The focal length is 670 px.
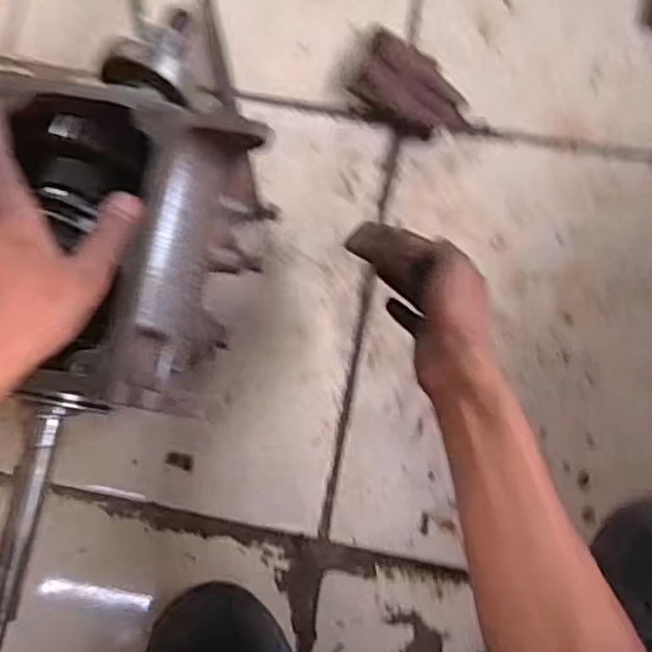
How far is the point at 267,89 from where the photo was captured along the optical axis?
0.666m

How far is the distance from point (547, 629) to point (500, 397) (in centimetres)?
13.2

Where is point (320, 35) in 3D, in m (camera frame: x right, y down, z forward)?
(-0.006, -0.290, 0.673)

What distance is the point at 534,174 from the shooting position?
635mm

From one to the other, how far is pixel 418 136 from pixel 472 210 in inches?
3.46

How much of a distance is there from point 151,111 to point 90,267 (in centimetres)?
12.9

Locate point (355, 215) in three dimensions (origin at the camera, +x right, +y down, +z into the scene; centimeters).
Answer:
(2.8, -10.6, 64.3)

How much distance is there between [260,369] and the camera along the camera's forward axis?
0.623 meters

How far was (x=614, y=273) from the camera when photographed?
2.039ft

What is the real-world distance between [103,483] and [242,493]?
12.6 centimetres

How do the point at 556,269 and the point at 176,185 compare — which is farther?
the point at 556,269

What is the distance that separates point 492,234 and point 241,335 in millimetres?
252

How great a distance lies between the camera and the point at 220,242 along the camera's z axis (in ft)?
1.663

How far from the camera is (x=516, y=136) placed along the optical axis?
2.106ft

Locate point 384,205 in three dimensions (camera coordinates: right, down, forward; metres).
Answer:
(0.056, -0.115, 0.643)

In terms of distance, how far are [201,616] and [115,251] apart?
12.28 inches

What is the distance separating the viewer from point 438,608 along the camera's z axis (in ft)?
1.912

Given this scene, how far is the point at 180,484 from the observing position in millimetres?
612

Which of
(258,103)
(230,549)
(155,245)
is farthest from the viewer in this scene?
(258,103)

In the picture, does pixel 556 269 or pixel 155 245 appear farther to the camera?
pixel 556 269

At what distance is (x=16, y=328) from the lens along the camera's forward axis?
34.3cm

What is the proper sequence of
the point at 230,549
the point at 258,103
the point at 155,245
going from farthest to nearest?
1. the point at 258,103
2. the point at 230,549
3. the point at 155,245

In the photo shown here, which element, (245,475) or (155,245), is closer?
(155,245)
